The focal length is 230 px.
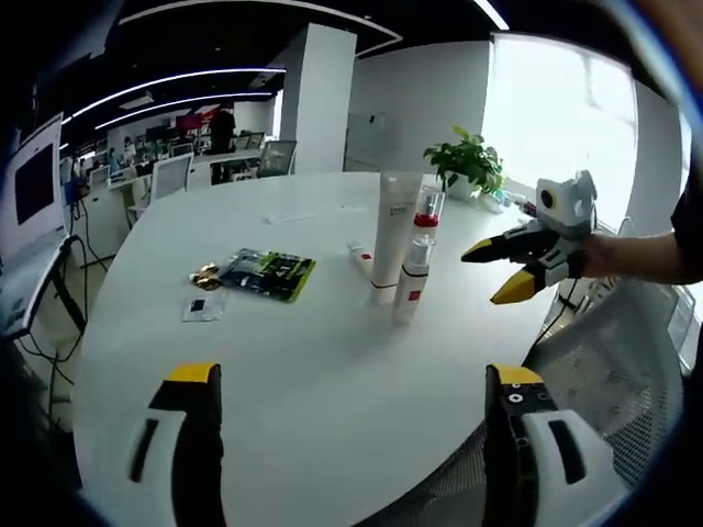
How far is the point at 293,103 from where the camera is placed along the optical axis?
2.315m

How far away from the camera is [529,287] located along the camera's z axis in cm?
18.3

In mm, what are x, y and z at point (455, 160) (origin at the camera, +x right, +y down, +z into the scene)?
(450, -465, 908)

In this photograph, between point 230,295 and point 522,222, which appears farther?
point 522,222

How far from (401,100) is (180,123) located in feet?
13.254

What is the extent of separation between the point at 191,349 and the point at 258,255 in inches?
8.92

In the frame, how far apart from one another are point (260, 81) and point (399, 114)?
4.059m

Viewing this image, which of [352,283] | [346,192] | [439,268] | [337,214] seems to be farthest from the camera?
[346,192]

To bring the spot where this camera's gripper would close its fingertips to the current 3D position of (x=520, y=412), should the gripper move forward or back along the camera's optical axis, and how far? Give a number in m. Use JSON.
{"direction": "back", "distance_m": 0.070}

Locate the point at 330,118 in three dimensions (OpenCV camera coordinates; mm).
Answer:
(-334, -1882, 2564)

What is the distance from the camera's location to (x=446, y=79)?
201.1 cm

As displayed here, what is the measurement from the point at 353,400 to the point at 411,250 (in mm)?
171

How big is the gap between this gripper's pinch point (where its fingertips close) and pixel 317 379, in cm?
12.3

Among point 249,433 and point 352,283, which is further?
point 352,283

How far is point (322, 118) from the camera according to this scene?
2.509 m

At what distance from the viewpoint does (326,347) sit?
25.7cm

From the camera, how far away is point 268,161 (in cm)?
202.0

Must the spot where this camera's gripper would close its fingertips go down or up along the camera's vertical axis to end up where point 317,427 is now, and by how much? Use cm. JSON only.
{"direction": "down", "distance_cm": 10.1}

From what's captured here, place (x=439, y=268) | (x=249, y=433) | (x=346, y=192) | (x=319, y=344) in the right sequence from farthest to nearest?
(x=346, y=192) > (x=439, y=268) > (x=319, y=344) > (x=249, y=433)

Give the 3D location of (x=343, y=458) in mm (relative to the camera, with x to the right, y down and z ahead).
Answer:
(-11, 169, 148)

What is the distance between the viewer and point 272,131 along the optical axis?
4839 mm

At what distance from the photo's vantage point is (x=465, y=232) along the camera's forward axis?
628mm

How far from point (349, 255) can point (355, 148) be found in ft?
12.031

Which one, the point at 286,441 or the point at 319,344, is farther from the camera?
the point at 319,344

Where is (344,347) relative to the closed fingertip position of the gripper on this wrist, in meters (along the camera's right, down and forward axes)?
(-0.011, 0.048, 0.135)

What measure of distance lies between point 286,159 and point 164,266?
191.4cm

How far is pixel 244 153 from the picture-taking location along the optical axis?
2314mm
